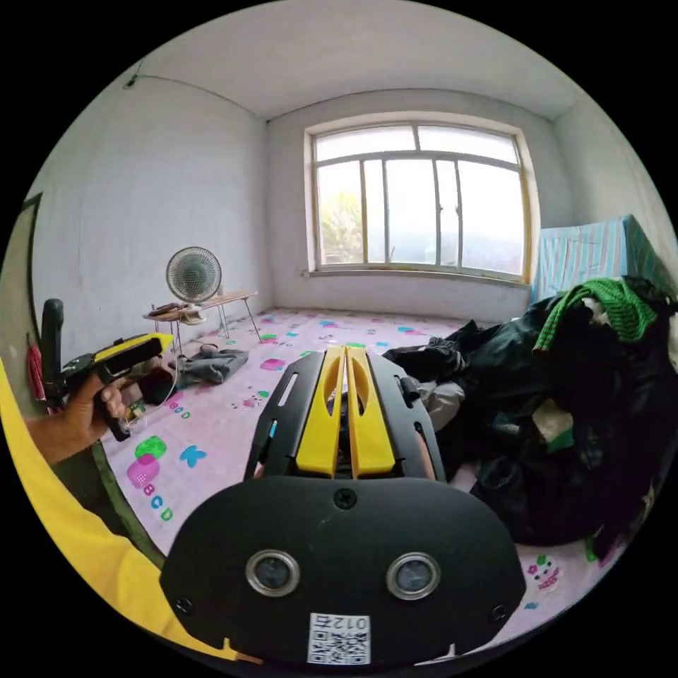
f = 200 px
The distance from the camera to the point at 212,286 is 0.78 meters.
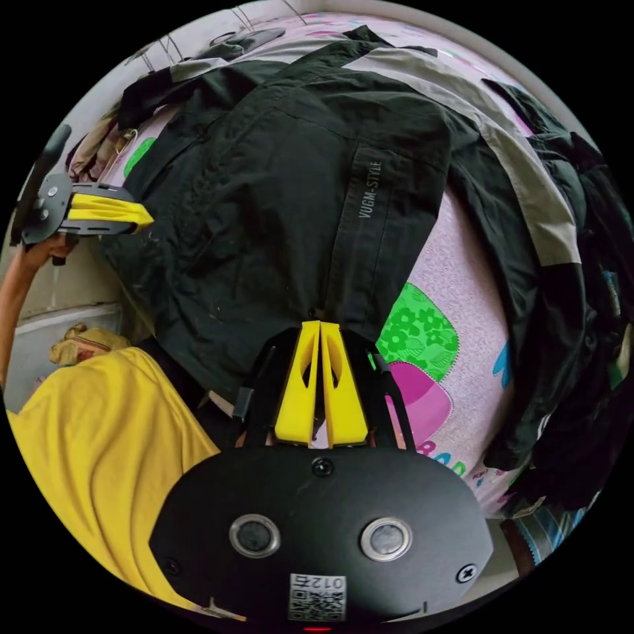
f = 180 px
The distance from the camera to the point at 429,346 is 0.20 meters.
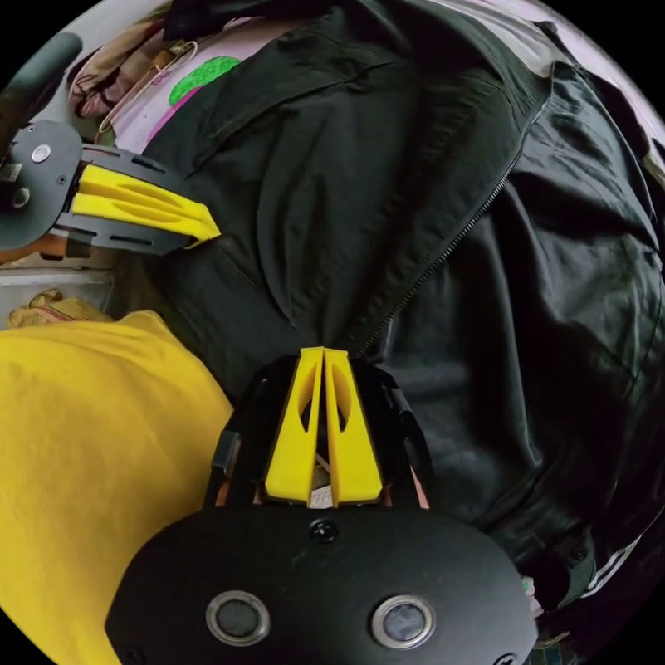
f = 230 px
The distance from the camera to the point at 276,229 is 0.18 meters.
